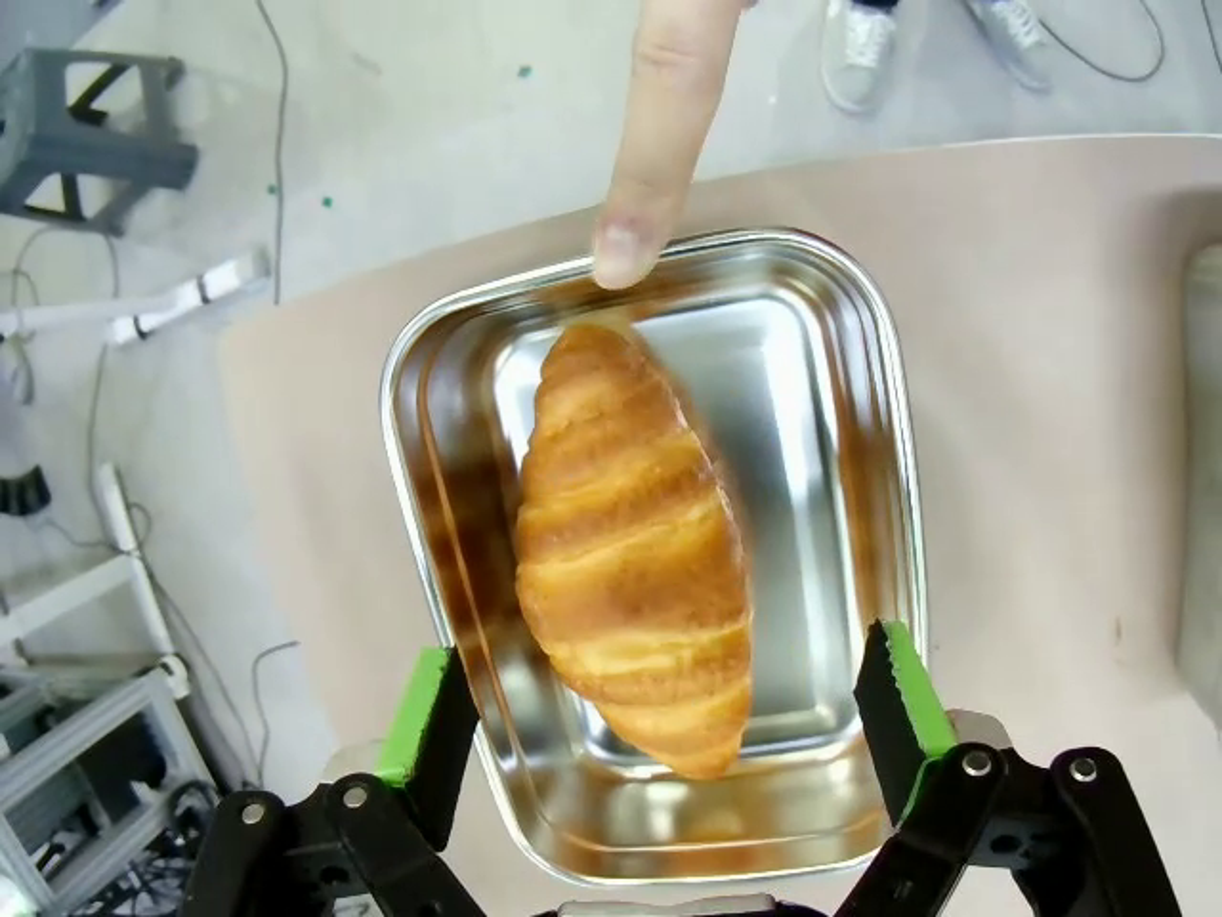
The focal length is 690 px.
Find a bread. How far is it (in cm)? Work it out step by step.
Pixel: (631, 545)
Edge pixels: (516, 551), (740, 543)
Span in pixels = √((740 − 516)² + (551 − 543)²) = 224 px
Physical span ≈ 6.1 cm
Depth = focal length × physical span / span in pixels = 690 × 6.1 / 224 = 18.8 cm
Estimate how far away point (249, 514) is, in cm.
131.9
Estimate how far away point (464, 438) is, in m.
0.204
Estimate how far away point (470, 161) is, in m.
1.091
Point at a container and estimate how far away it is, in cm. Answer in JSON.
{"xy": [430, 480], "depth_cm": 18.5}
